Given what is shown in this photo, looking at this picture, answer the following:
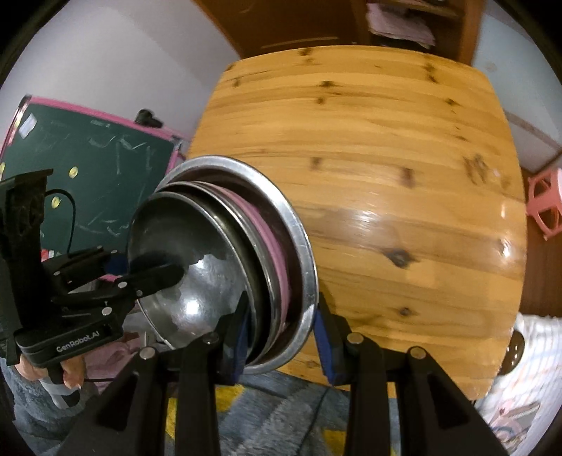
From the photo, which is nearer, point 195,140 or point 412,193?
point 412,193

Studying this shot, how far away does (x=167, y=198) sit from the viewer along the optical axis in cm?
11.5

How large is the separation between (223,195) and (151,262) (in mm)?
87

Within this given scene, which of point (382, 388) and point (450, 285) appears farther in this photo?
point (450, 285)

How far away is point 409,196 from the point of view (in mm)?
248

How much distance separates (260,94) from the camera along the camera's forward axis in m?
0.368

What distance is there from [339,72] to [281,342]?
447mm

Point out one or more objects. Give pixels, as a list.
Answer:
- pink stool [544,207]

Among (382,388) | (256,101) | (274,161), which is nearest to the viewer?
(382,388)

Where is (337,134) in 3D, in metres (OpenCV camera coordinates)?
(0.086, -0.166, 0.296)

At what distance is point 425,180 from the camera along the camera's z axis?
0.788 ft

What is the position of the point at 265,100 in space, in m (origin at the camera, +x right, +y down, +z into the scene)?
(-0.032, -0.281, 0.360)

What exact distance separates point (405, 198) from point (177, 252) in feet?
0.894

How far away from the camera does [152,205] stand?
0.121m

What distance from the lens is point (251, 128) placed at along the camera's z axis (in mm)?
359

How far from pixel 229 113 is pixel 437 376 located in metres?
0.498

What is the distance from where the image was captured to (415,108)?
25.1 cm

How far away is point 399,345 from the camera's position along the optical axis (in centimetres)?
22.7
